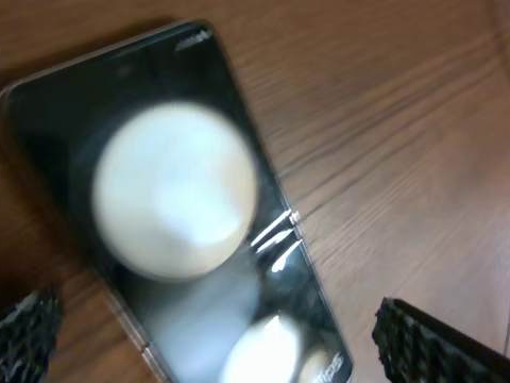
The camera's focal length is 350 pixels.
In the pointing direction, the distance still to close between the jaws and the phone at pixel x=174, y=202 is 0.03 m.
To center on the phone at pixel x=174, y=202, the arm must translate left.
